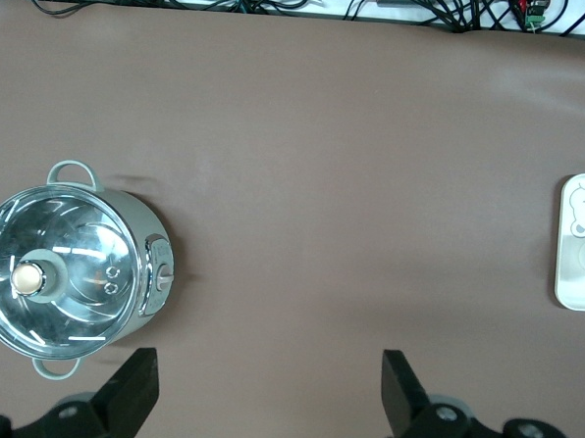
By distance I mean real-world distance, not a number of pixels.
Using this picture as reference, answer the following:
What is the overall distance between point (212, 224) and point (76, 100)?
320 mm

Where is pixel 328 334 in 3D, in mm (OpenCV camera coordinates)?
(60, 193, 630)

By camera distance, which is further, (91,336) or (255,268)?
(255,268)

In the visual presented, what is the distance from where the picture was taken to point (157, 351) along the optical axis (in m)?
0.64

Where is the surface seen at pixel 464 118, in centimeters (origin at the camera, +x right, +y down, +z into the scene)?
(28.3, -16.6, 62.5)

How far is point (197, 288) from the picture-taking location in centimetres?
64.2

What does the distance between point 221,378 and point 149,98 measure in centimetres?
49.2

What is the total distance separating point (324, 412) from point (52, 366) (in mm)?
461

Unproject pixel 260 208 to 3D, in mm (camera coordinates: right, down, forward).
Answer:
(-53, -18, 638)

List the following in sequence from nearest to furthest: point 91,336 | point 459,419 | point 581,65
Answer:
point 459,419 → point 91,336 → point 581,65

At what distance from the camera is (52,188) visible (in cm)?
51.7

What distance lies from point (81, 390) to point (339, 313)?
18.32 inches

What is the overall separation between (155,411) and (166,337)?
13.0cm

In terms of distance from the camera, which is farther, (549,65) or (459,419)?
(549,65)

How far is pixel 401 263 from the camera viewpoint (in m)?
0.63

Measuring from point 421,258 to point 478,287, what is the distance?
0.345 feet

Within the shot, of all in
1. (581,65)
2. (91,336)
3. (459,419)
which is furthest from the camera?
(581,65)

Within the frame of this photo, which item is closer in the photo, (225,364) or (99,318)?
(99,318)

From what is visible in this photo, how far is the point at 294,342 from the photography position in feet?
2.08

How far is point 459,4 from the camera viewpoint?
0.63 metres

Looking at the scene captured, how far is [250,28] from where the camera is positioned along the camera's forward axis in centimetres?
64.2

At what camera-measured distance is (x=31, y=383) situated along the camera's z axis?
65.4 centimetres

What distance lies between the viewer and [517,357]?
0.62 m
